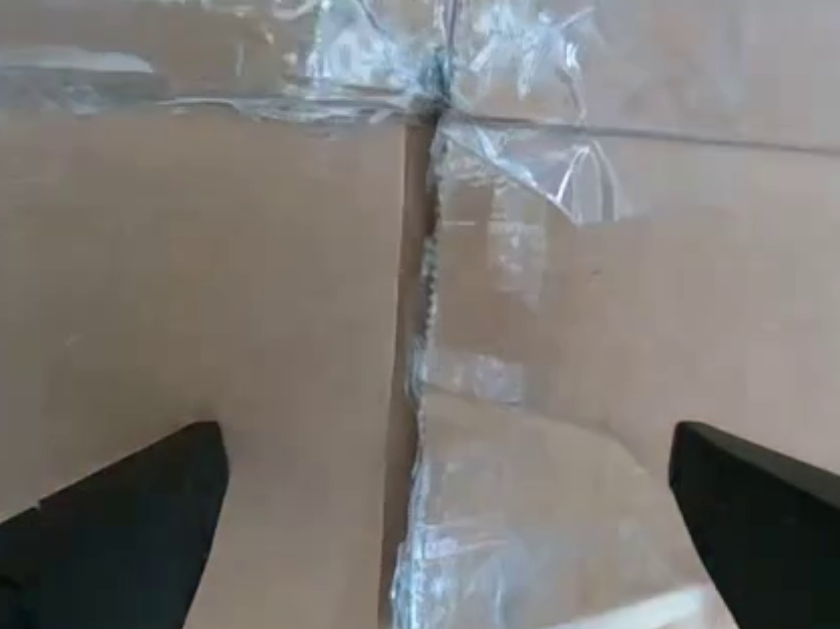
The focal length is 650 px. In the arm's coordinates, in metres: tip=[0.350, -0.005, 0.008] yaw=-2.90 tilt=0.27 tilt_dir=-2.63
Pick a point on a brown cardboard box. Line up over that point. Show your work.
Brown cardboard box: at (53, 282)
Where the gripper would land: (425, 415)
Error right in the picture ~ -0.060 m
Error up in the picture ~ 0.030 m
Picture right, in the arm's axes = (cos(yaw), sin(yaw)) = (cos(-2.90), sin(-2.90)) = (-0.971, -0.239)
Picture up, in the arm's axes = (-sin(yaw), cos(yaw)) = (0.239, -0.971)
Move = error right * picture right + error up * picture up = -0.060 * (-0.971, -0.239) + 0.030 * (0.239, -0.971) = (0.065, -0.015) m
Goal = tip + move = (0.350, -0.005) + (0.065, -0.015) = (0.415, -0.020) m
Distance to move = sqrt(0.065**2 + (-0.015)**2) = 0.067 m
Lined up before moving (within 0.02 m)? 0.067 >= 0.02, so no
